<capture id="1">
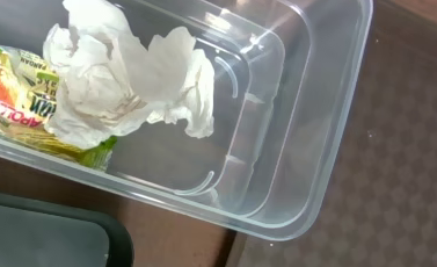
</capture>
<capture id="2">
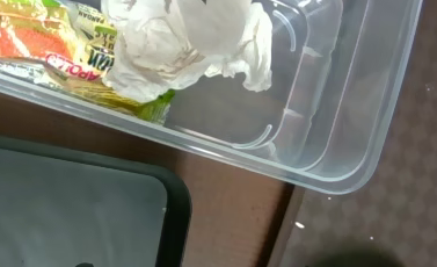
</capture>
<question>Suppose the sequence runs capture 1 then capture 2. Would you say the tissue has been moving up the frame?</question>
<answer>yes</answer>
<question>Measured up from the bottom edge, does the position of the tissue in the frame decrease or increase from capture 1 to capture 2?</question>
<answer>increase</answer>
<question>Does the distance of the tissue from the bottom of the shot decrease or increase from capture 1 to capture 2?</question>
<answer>increase</answer>
